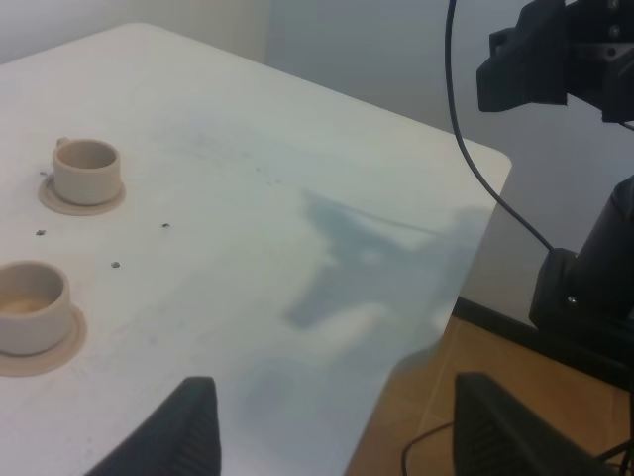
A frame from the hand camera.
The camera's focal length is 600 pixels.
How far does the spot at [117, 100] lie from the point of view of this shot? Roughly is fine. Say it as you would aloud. Twenty-five inches
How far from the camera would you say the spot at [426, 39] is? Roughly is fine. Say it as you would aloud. Forty-one inches
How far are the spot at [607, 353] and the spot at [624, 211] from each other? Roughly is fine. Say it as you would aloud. Four inches
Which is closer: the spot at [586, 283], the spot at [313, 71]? The spot at [586, 283]
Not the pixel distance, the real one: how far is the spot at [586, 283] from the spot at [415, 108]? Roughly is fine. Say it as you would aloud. Twenty-eight inches
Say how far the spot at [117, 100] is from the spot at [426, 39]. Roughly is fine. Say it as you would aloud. Twenty-four inches
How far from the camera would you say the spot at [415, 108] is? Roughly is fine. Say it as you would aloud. Forty-four inches
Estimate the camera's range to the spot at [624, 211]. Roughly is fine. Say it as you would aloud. Seventeen inches
